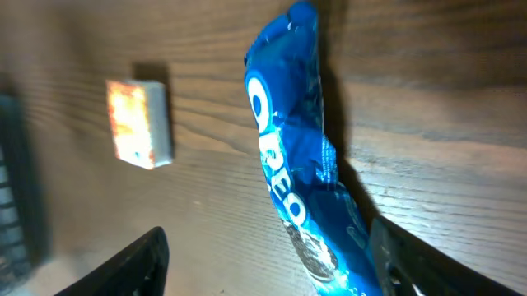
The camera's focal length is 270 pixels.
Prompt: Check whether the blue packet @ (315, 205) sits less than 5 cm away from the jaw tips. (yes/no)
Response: No.

